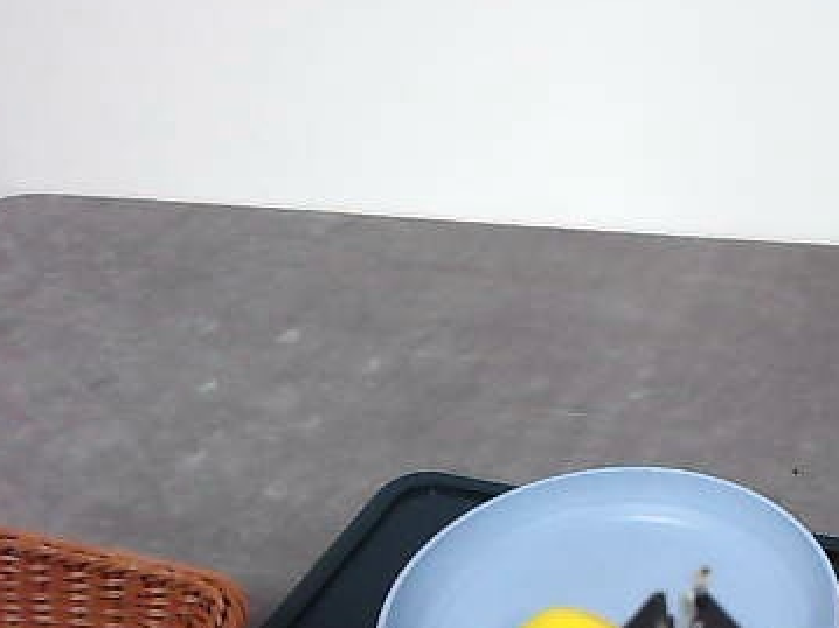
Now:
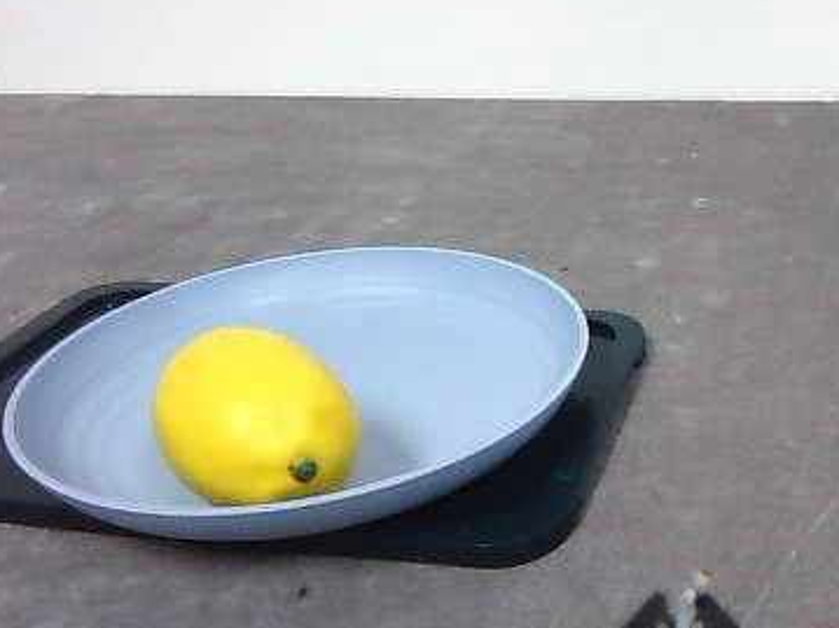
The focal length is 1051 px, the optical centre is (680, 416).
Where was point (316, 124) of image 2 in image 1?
[553, 266]
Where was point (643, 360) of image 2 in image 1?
out of view
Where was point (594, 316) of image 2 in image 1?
[831, 545]
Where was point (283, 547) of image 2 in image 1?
out of view
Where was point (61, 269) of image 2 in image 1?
[364, 442]
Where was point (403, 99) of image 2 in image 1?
[625, 234]
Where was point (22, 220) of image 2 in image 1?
[320, 378]
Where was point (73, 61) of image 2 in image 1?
[336, 186]
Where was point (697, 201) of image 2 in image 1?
out of view
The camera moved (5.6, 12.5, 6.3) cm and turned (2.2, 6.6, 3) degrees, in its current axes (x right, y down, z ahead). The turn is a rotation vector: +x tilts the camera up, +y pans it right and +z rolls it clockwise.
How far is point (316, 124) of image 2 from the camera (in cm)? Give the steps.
Same point in image 1: (553, 266)
Lens distortion: small
With the camera's turn undone = (553, 266) rotated by (-2.2, -6.6, -3) degrees = (422, 314)
Disparity in y = 314 − 124 = 190 px
Pixels from centre = 314 − 416 = -102 px
Depth = (focal length × move down − pixels from centre × move ahead) / disparity = (1051 × 12.5 − (-102) × 6.3) / 190 = (13137.5 − (-642.6)) / 190 = 13780.1 / 190 = 72.5 cm
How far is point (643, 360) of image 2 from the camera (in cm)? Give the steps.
Same point in image 1: out of view, so can't triangulate
Depth ≈ 44.2 cm
